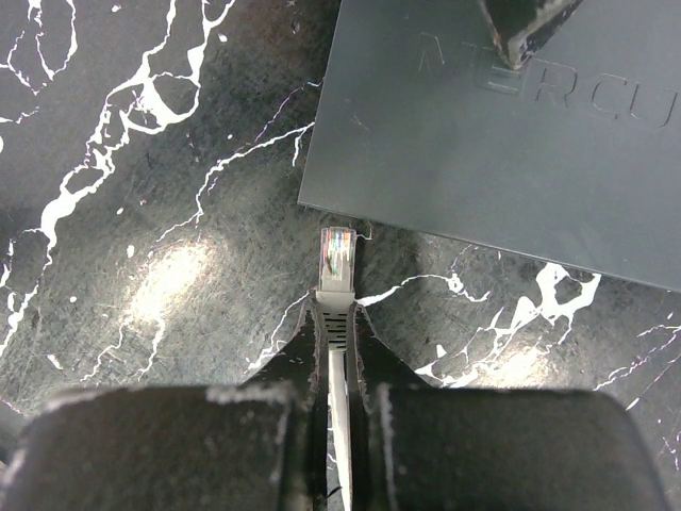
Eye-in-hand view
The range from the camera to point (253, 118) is 14.7 cm.
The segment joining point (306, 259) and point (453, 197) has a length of 5.7 cm.
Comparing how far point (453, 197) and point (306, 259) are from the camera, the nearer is point (453, 197).
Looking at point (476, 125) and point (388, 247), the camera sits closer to point (476, 125).
